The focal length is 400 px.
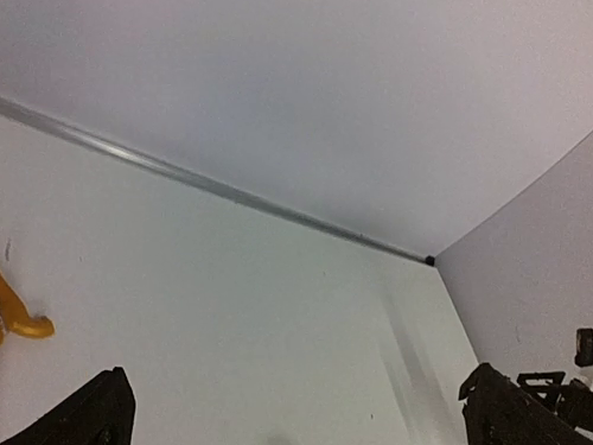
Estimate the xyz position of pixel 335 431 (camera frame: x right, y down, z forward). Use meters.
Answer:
(0.048, 0.271, 0.476)

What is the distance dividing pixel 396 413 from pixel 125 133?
1.939ft

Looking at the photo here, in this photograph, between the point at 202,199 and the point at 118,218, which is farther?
the point at 202,199

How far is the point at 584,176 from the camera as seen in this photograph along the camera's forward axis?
0.802 m

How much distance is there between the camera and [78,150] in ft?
1.526

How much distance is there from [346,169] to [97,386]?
0.678 m

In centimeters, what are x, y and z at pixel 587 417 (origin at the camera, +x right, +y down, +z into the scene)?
(39.1, 27.4, 40.8)

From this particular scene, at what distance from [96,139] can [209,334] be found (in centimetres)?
29.8

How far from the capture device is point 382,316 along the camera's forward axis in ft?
2.312

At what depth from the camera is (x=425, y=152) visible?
736mm

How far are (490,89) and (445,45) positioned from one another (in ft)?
0.507

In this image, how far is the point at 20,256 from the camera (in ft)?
1.114

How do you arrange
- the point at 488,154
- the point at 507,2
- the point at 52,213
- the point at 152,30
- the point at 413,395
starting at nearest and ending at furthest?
the point at 52,213
the point at 152,30
the point at 507,2
the point at 413,395
the point at 488,154

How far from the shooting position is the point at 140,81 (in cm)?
49.4

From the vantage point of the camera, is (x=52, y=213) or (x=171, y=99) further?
(x=171, y=99)

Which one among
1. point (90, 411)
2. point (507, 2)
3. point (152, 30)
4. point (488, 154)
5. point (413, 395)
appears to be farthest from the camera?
point (488, 154)

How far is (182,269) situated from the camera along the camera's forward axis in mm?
479

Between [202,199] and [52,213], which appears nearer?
[52,213]

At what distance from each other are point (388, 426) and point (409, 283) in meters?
0.372

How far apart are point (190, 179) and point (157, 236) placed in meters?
0.134

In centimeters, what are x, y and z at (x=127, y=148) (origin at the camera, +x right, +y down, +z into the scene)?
(-23.8, -10.0, 52.8)

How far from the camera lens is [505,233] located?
3.077 feet

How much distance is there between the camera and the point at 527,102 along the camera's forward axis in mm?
683
